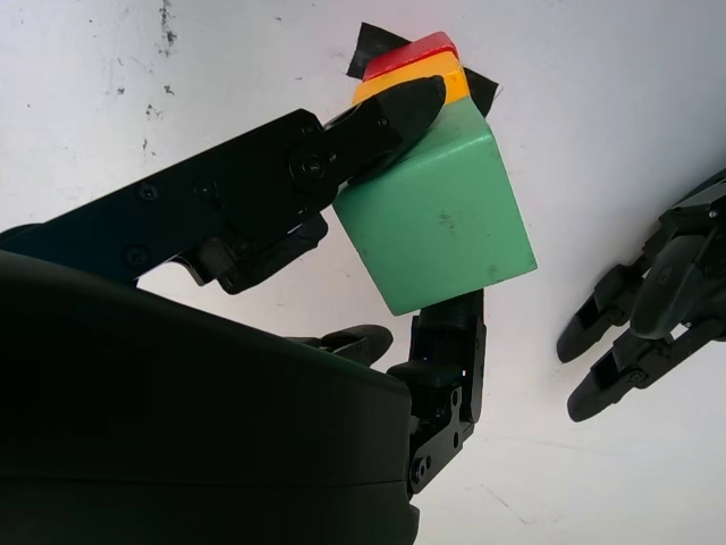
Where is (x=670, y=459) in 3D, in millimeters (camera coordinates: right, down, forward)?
(308, 191, 455)

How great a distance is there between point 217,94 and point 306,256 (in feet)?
0.410

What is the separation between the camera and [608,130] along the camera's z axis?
0.273 metres

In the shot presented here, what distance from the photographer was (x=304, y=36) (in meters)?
0.253

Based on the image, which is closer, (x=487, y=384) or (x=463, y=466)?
(x=487, y=384)

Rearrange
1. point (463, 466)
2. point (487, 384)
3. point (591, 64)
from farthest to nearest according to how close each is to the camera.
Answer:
point (463, 466) > point (487, 384) > point (591, 64)

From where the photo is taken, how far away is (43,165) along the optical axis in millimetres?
306

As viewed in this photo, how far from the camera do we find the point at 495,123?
0.901 ft

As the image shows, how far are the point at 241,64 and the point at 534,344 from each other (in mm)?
304

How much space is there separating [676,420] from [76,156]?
55.3 cm

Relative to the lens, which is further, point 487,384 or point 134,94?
point 487,384

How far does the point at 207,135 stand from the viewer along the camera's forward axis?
0.288 metres

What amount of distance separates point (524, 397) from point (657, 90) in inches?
10.73

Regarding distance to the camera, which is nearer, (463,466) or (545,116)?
(545,116)

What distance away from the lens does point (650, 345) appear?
0.845ft

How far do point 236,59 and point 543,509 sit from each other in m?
0.552

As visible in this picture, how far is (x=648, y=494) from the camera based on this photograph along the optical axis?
19.42 inches

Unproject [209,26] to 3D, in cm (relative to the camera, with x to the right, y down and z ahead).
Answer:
(-9.3, -14.1, 25.2)

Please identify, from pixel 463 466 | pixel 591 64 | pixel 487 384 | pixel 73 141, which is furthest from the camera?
pixel 463 466

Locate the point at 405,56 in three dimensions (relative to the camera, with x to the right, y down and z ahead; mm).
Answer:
(17, -110, 224)

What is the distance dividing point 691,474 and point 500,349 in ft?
0.935

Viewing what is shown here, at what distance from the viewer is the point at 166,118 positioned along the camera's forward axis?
28.3cm

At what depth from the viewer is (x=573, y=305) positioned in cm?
35.1
